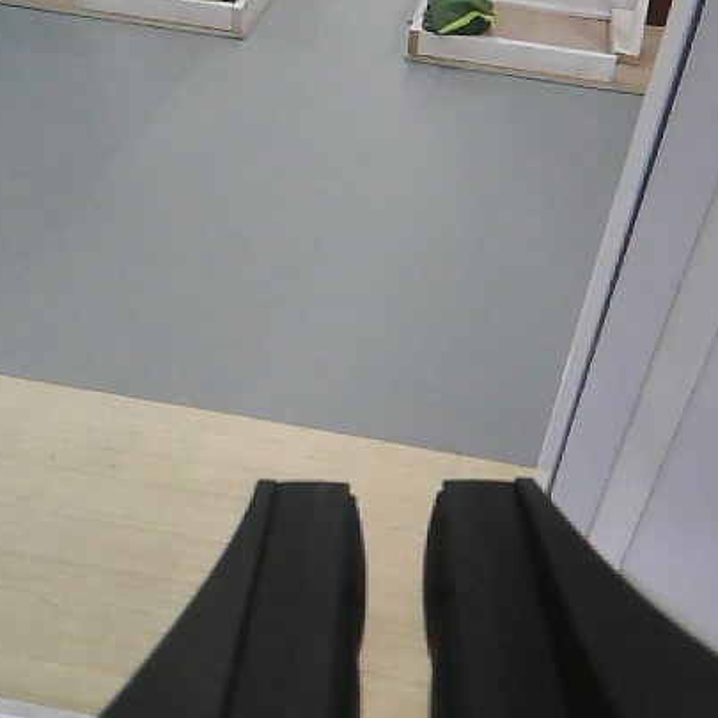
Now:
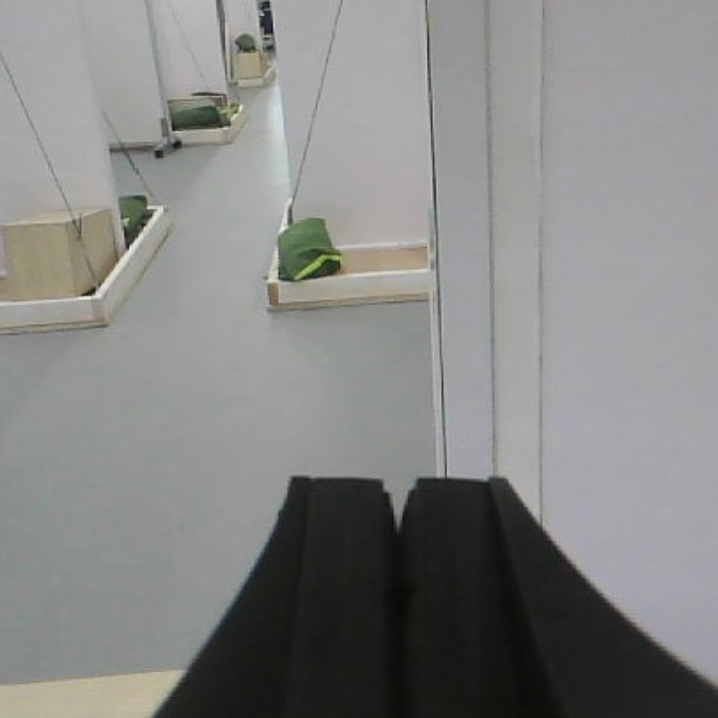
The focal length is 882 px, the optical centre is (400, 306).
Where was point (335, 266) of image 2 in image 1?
[485, 27]
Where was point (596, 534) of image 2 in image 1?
[693, 537]
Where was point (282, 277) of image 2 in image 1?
[426, 26]
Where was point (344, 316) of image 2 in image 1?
[482, 85]
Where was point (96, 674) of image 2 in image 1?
[194, 404]
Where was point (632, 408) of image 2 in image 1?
out of view
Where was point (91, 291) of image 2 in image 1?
out of view
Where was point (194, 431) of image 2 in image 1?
[311, 182]
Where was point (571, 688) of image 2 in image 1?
on the gripper
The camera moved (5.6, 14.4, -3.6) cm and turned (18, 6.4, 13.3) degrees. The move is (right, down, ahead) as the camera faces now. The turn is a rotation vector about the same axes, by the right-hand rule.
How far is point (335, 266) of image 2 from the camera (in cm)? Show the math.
Same point in image 1: (485, 27)
Lens distortion: small
With the camera's turn undone = (485, 27) rotated by (-18, -6.4, -13.3) degrees = (353, 311)
Shift in y = 311 - 266 = 45 px
Pixels from centre = 311 - 306 = 5 px
Depth = (focal length × move down - pixels from centre × move ahead) / shift = (882 × 14.4 - 5 × (-3.6)) / 45 = (12700.8 - (-18)) / 45 = 12718.8 / 45 = 282.6 cm
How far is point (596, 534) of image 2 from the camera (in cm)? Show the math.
Same point in image 1: (693, 537)
Lens distortion: small
With the camera's turn undone = (693, 537) rotated by (-18, -6.4, -13.3) degrees = (701, 779)
Shift in y = 779 - 534 = 245 px
Pixels from centre = 779 - 306 = 473 px
Depth = (focal length × move down - pixels from centre × move ahead) / shift = (882 × 14.4 - 473 × (-3.6)) / 245 = (12700.8 - (-1702.8)) / 245 = 14403.6 / 245 = 58.8 cm
